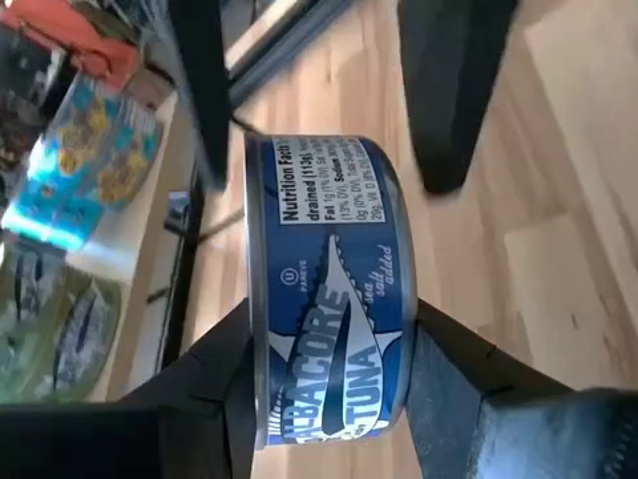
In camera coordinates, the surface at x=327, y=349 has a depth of 8.3 cm.
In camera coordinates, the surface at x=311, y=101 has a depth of 47.2 cm.
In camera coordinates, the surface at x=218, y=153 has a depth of 8.9 cm.
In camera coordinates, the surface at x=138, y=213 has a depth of 28.5 cm.
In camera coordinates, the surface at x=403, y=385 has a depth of 9.0 cm.
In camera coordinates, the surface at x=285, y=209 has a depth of 8.6 cm.
